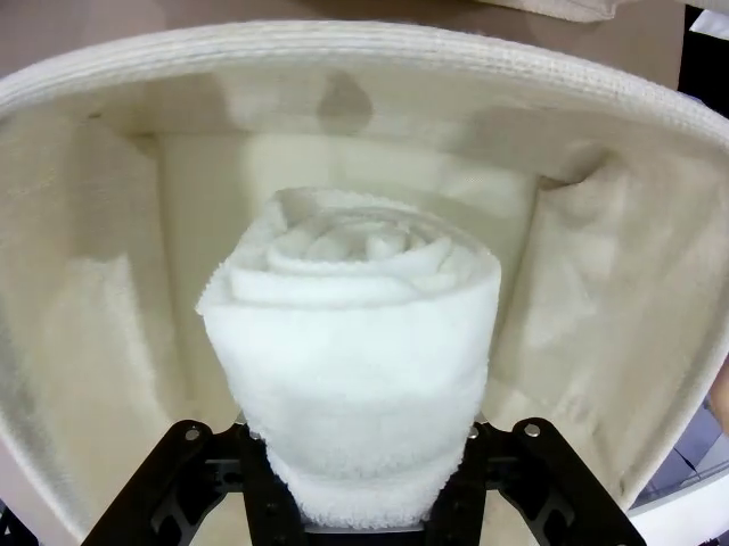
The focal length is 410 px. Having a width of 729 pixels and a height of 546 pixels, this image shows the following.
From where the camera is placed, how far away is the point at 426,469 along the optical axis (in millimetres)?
90

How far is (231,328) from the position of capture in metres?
0.083

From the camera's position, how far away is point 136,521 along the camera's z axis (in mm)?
70

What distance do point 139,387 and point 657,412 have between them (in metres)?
0.219

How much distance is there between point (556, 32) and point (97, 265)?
0.729 ft

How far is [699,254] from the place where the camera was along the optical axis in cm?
10.5

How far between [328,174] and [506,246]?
0.303 feet

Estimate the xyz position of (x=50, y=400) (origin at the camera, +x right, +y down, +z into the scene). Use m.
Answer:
(-0.102, 0.039, 0.101)

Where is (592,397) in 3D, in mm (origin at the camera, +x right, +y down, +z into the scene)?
(109, 56, 171)

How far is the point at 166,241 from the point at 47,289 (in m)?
0.080

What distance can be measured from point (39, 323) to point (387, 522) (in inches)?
4.61

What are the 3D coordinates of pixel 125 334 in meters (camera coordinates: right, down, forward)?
(-0.103, 0.023, 0.155)

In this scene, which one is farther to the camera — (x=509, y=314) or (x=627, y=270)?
(x=509, y=314)

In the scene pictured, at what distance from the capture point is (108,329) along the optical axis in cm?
14.3

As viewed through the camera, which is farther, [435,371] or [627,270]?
[627,270]

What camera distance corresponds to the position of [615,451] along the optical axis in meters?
0.148

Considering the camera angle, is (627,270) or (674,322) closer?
(674,322)

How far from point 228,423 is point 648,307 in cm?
23.7

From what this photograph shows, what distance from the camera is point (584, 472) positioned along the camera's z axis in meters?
0.087

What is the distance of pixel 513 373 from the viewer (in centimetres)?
22.0

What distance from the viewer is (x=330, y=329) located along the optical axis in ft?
0.258

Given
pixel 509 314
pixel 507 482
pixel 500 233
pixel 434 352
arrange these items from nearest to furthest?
pixel 434 352
pixel 507 482
pixel 500 233
pixel 509 314

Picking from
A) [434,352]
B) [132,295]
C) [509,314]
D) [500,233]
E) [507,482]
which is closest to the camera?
[434,352]
